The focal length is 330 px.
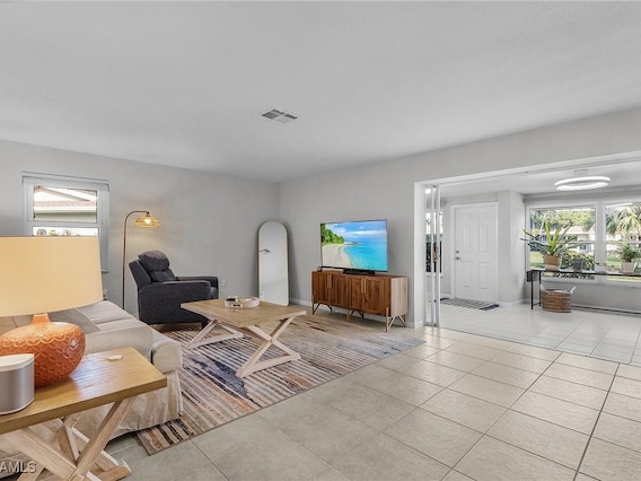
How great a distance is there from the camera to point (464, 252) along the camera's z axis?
7.06m

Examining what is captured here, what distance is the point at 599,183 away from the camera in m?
4.79

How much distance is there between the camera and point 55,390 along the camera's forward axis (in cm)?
122

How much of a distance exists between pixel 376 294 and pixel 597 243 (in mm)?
4598

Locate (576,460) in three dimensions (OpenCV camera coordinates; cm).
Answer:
(138, 119, 181)

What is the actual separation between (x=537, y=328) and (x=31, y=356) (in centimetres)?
534

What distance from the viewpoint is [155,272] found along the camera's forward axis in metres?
4.41

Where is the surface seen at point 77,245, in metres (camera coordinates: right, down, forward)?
(-0.89, 0.02, 1.22)

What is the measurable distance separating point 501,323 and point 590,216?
10.4ft

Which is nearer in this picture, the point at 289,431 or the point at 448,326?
the point at 289,431

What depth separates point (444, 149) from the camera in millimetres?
4311

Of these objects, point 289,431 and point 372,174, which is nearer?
point 289,431

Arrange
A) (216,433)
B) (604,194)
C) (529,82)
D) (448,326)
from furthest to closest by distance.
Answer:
1. (604,194)
2. (448,326)
3. (529,82)
4. (216,433)

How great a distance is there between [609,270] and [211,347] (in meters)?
6.65

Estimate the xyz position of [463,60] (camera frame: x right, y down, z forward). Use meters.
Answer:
(0.96, -1.21, 2.24)

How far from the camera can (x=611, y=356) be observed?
11.3ft

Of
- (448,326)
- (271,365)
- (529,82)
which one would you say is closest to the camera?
(529,82)

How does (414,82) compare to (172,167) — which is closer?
(414,82)

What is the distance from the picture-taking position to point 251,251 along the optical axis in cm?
634

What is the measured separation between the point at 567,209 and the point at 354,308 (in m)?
4.83

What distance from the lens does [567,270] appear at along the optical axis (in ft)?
19.3

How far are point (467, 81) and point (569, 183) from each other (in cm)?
355

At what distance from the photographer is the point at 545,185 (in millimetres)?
5918
